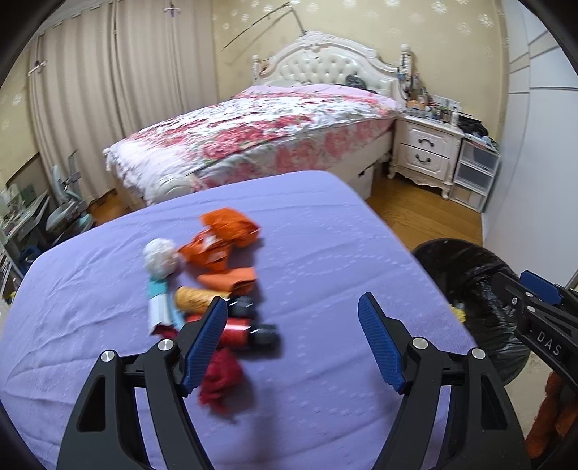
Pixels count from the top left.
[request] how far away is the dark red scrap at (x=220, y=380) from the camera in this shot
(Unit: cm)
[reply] Roughly 11 cm.
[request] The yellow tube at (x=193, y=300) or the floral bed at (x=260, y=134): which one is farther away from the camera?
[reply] The floral bed.
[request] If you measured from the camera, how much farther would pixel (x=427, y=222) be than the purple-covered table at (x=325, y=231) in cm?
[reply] Roughly 98 cm.
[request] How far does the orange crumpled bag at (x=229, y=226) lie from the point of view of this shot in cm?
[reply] Roughly 20 cm.
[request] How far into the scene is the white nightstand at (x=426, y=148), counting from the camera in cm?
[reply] Roughly 129 cm.
